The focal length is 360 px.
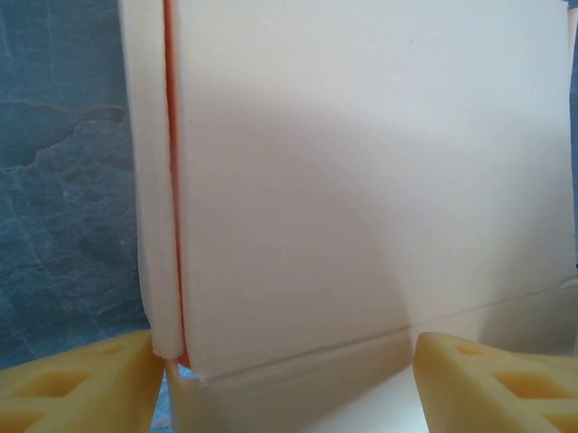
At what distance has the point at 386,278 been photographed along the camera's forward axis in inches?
3.69

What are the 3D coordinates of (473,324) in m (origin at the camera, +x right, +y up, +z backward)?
(0.060, -0.034, -0.112)

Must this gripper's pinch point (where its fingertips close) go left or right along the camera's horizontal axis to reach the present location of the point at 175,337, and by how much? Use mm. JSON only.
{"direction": "left", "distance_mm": 24}

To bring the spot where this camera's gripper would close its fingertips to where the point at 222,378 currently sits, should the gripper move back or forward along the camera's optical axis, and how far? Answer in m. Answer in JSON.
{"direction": "back", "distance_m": 0.018}

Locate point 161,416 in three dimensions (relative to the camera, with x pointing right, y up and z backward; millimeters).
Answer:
(-41, -67, -118)

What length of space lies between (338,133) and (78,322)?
0.092 meters

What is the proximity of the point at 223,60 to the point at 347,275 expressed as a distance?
0.186ft

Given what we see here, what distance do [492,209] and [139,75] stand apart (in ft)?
0.353

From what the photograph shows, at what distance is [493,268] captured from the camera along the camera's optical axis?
0.115 m

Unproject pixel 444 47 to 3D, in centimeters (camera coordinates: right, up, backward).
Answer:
(4.5, 4.8, -9.9)

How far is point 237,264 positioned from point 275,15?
55mm

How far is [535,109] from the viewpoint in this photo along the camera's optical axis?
119 mm

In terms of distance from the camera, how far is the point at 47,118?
3.72 inches

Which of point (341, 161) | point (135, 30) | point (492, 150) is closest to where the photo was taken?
point (135, 30)

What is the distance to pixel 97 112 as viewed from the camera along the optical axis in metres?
0.100

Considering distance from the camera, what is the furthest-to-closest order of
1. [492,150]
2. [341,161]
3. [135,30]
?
[492,150] > [341,161] > [135,30]

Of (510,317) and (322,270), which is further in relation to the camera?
(510,317)

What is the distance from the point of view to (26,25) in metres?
0.090

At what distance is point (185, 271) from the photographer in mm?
72

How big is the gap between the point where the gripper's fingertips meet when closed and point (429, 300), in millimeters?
42

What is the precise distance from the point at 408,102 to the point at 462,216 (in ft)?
0.127

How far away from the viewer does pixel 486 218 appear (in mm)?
112

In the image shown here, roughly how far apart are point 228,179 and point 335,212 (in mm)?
28

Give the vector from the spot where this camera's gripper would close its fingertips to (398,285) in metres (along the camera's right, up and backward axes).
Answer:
(0.030, 0.016, -0.002)

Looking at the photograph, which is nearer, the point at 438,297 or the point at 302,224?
the point at 302,224

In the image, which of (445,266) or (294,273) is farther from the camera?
(445,266)

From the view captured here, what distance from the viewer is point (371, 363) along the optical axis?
9.2cm
